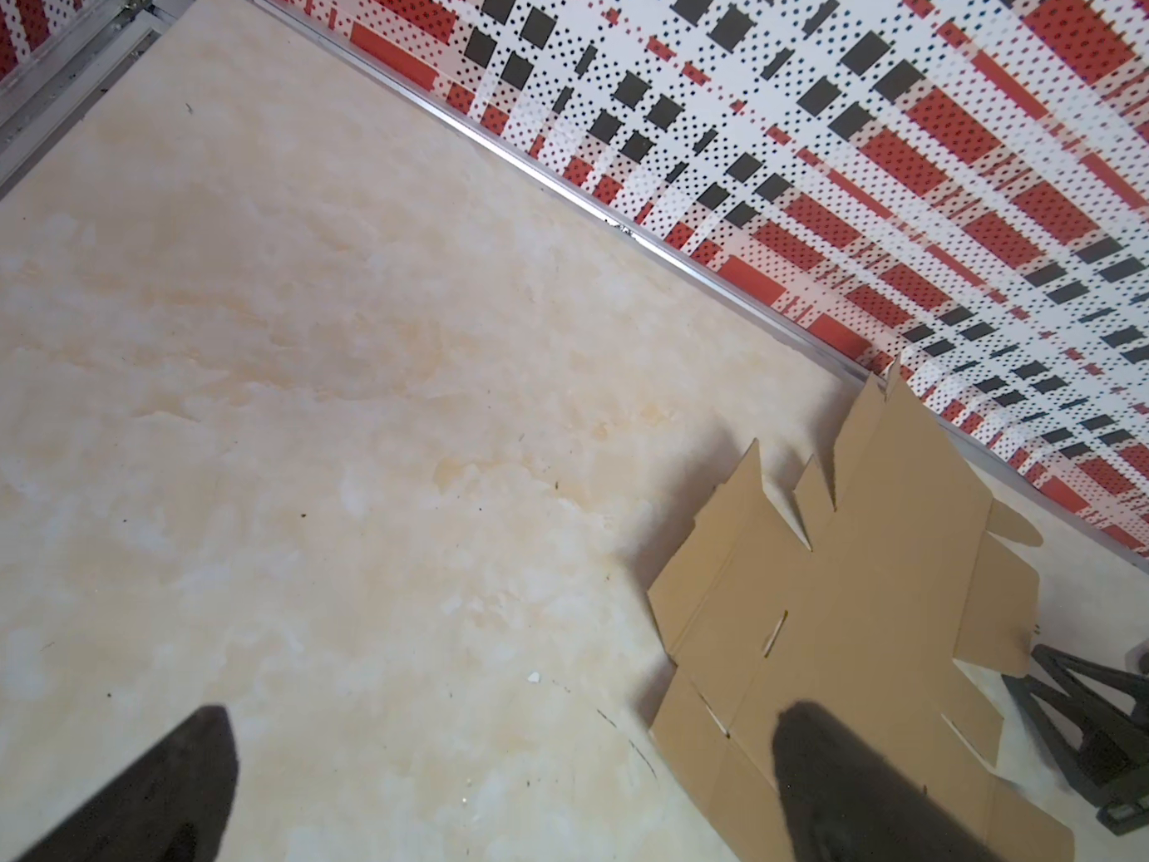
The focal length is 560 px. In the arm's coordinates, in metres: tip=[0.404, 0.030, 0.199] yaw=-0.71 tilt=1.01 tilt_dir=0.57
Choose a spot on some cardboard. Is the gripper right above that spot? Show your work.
Cardboard: at (841, 620)
Going straight down, the gripper lands at: (321, 735)
Offset right in the image ≈ 0.357 m
Offset up in the image ≈ 0.066 m
Image right, in the arm's axes = (cos(yaw), sin(yaw)) = (cos(-0.71), sin(-0.71)) = (0.758, -0.652)
Image up, in the arm's axes = (-sin(yaw), cos(yaw)) = (0.652, 0.758)
Move = offset right · image right + offset up · image up = 0.357 · (0.758, -0.652) + 0.066 · (0.652, 0.758) = (0.314, -0.183) m
New position = tip + move = (0.404, 0.030) + (0.314, -0.183) = (0.718, -0.153) m
Distance to move = √(0.314² + (-0.183)²) = 0.363 m
Lined up (within 0.02 m)? 0.363 ≥ 0.02, so no
